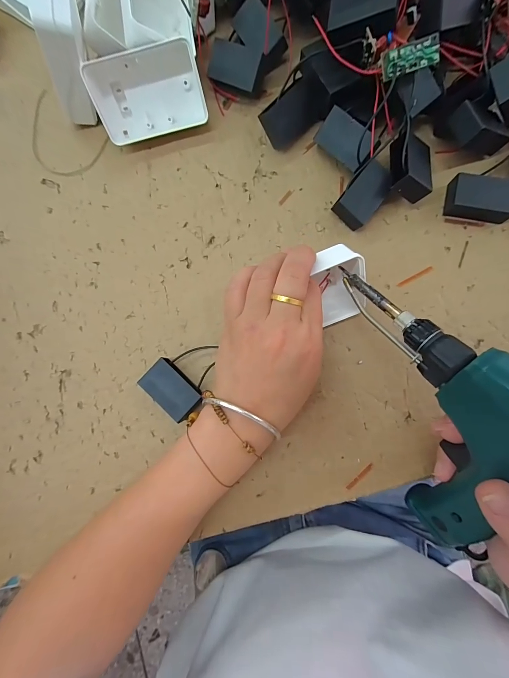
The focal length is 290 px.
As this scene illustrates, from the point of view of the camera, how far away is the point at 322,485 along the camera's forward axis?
0.234m

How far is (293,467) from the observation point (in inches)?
9.33

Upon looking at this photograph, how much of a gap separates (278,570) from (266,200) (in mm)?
318

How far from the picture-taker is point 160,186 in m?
0.271

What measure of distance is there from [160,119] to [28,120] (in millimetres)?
136

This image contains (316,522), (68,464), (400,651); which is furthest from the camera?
(316,522)

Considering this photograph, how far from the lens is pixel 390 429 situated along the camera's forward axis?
235 mm

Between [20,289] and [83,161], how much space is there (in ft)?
0.444

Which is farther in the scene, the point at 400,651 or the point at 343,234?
the point at 343,234

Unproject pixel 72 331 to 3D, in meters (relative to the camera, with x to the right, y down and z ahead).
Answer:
(-0.163, -0.007, 0.260)

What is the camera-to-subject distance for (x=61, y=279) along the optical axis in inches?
10.54

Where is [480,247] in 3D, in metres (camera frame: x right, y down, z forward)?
(0.190, -0.077, 0.245)

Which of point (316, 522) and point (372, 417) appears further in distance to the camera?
point (316, 522)

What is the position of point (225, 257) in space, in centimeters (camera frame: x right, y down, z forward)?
(-2.5, -7.3, 26.0)

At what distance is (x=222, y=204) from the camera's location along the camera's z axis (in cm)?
26.5

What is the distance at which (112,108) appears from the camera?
0.861 ft

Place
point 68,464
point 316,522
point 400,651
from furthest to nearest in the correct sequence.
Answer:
point 316,522 → point 68,464 → point 400,651

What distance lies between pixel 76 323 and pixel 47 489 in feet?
0.470

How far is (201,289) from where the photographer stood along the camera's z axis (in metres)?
0.258

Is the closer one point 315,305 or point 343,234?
point 315,305

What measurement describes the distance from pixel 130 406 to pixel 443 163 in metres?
0.346

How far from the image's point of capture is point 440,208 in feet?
0.824

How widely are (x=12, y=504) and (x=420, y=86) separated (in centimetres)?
47.8
